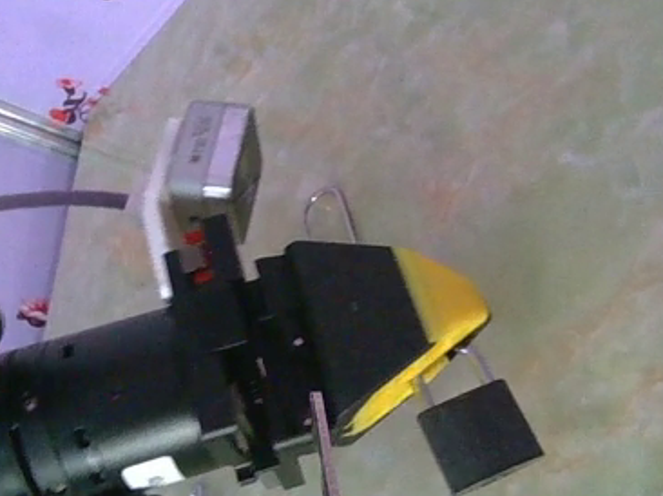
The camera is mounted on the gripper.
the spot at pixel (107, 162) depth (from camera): 30 inches
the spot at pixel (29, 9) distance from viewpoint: 29 inches
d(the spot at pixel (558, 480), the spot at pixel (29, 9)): 28 inches
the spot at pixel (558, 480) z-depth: 9 inches
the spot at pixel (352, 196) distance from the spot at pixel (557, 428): 7 inches
